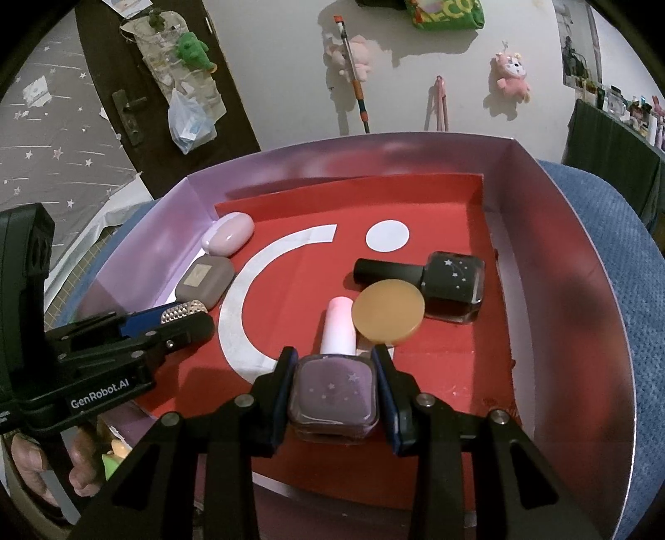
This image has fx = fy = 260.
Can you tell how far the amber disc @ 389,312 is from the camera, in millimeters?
approx. 125 mm

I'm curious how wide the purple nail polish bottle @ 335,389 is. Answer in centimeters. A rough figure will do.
approx. 3 cm

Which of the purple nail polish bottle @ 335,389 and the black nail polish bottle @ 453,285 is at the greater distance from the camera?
the black nail polish bottle

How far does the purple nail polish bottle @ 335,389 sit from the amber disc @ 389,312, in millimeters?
approx. 50 mm

